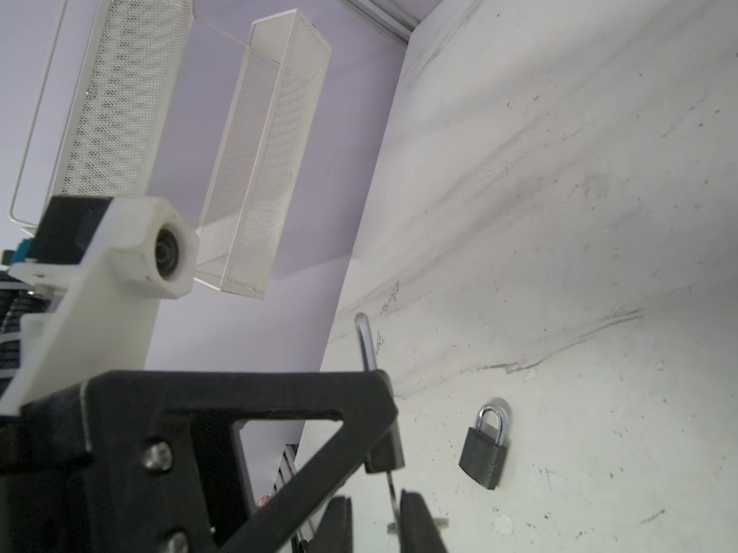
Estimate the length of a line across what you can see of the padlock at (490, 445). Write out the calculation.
Physical size ≈ 2.9 cm
Opposite edges: (465, 439), (506, 450)
Size in the image = √((506 − 465)² + (450 − 439)²) = 42 px
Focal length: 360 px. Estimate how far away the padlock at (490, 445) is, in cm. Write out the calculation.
Depth = focal length × physical size ÷ size in the image = 360 × 2.9 ÷ 42 = 24.9 cm
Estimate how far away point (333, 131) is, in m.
0.61
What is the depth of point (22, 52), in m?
0.43
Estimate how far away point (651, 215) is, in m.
0.20
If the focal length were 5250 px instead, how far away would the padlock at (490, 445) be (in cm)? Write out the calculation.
Depth = focal length × physical size ÷ size in the image = 5250 × 2.9 ÷ 42 = 362.5 cm
